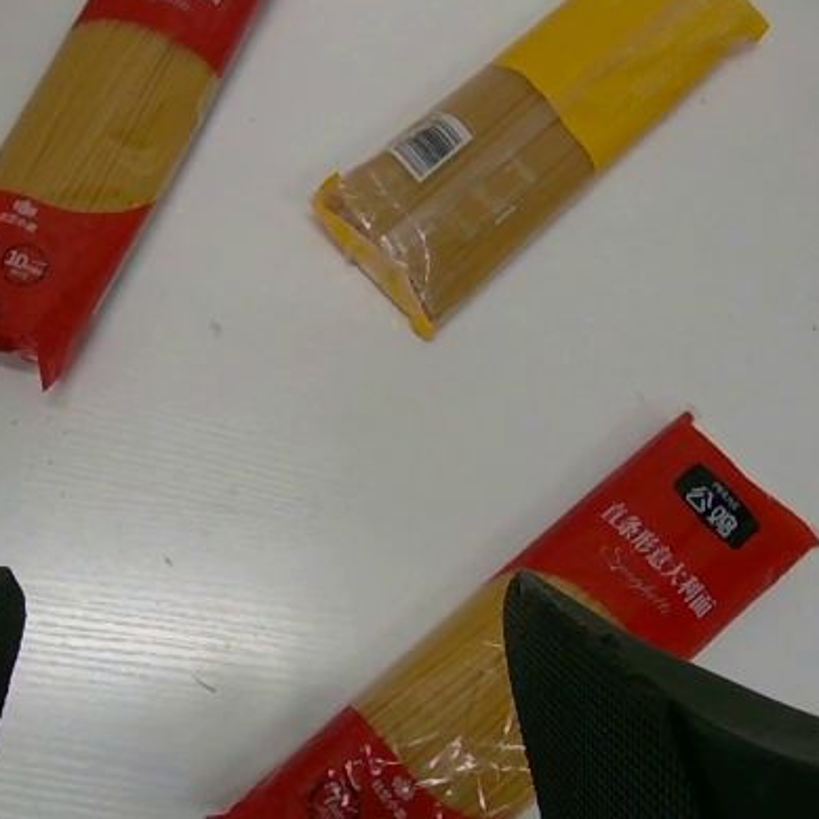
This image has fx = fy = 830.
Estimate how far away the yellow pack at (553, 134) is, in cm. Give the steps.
True size ~ 7.8 cm
Edge pixels: (489, 64), (593, 178)
Size in the image = sqrt((593 - 489)**2 + (178 - 64)**2) = 154 px
Depth = focal length * true size / size in the image = 830 * 7.8 / 154 = 42.0 cm
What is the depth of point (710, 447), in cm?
38.0
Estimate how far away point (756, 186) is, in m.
0.446
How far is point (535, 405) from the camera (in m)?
0.406
